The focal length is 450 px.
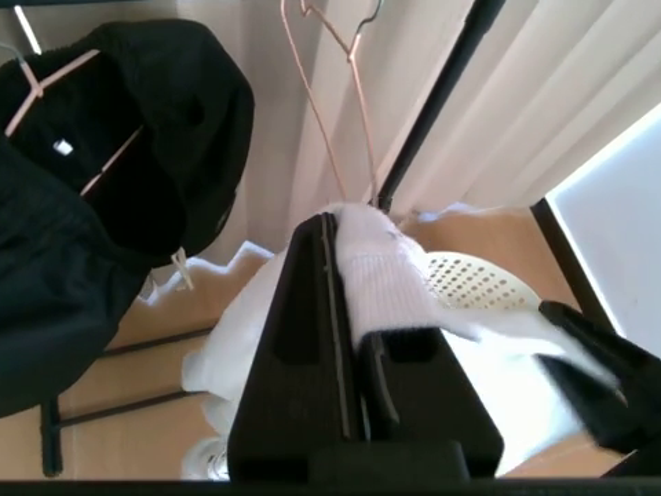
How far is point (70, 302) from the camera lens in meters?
0.433

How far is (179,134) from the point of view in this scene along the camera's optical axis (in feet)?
1.652

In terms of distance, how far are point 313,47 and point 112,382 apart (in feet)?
3.461

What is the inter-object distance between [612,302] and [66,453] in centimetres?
169.2

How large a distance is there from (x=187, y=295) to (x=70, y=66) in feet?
3.662

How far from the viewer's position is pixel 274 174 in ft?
3.457

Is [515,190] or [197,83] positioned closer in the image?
[197,83]

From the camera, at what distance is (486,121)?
1.121 metres

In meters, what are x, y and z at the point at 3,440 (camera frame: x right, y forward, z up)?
(-0.851, 1.123, -0.501)

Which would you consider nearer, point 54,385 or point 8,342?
point 8,342

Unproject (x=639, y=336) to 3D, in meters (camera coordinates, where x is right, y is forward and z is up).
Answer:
(0.959, 1.465, -0.276)

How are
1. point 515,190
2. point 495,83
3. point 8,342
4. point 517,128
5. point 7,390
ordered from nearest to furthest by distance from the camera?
1. point 8,342
2. point 7,390
3. point 495,83
4. point 517,128
5. point 515,190

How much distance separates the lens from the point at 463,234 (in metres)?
1.691

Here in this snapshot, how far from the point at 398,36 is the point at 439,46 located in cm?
9.0

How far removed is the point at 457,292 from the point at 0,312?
1.249 meters

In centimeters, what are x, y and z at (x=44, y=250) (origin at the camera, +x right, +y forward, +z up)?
(-25.1, 38.3, -0.2)

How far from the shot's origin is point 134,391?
124.3cm

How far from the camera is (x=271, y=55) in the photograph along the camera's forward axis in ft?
2.413

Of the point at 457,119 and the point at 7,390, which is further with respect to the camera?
the point at 457,119

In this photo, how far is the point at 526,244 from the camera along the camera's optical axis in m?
1.726

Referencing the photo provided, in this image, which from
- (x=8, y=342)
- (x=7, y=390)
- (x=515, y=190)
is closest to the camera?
(x=8, y=342)

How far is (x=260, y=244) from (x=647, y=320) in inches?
47.19

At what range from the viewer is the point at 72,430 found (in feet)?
3.856
